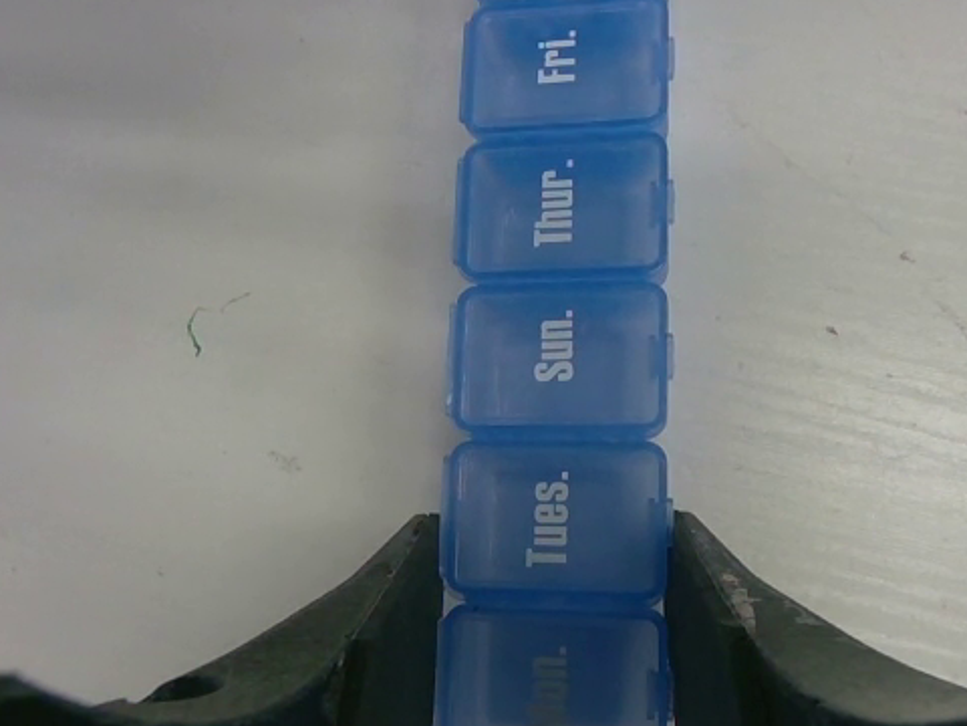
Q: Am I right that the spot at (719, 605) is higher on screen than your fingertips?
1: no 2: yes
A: 1
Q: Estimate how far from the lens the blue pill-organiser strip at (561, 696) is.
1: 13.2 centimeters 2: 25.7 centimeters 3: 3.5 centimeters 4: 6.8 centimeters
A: 1
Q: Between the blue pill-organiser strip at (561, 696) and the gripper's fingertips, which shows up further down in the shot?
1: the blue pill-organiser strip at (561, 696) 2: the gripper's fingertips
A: 1
